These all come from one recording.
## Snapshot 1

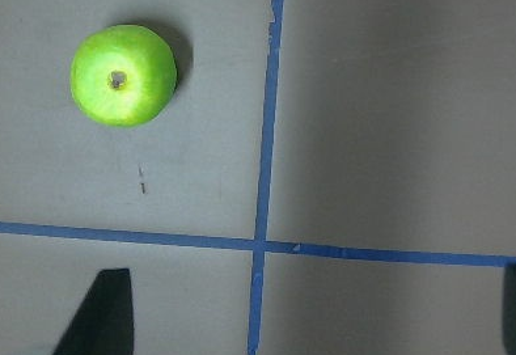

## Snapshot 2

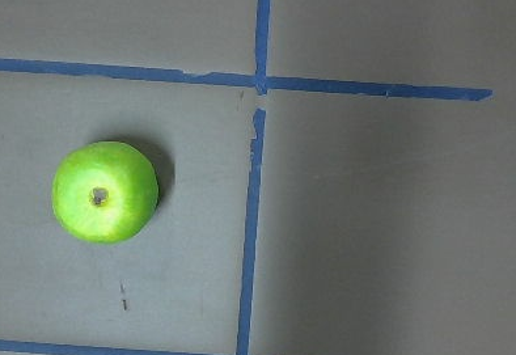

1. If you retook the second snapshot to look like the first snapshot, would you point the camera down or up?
down
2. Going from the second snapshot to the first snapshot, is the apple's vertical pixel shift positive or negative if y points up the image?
positive
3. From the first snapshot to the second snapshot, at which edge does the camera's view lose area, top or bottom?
bottom
